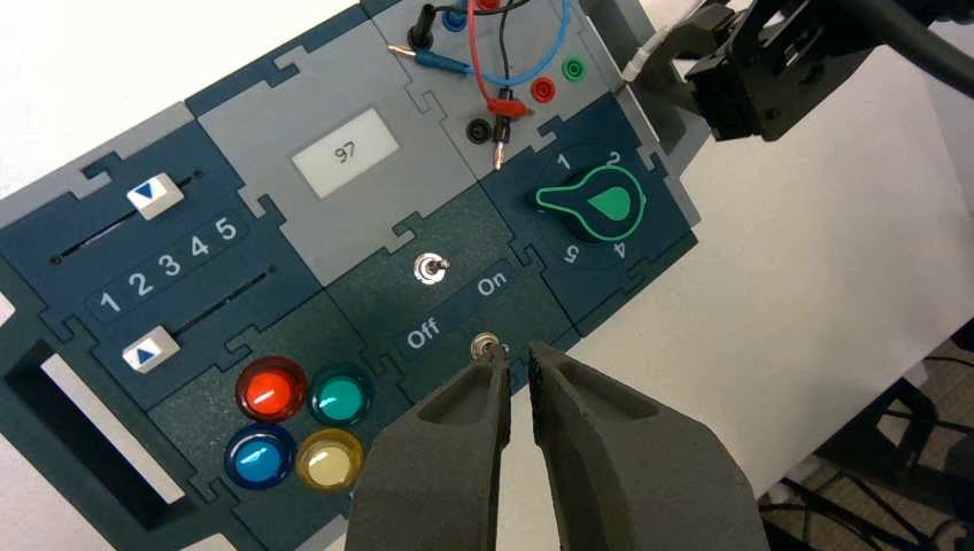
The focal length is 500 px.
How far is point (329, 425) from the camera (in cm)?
25.5
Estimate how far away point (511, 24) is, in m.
0.28
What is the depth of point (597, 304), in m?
0.30
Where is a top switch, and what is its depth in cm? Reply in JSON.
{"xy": [153, 195], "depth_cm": 22.0}
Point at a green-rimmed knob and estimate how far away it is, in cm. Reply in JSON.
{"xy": [600, 203], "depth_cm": 27.4}
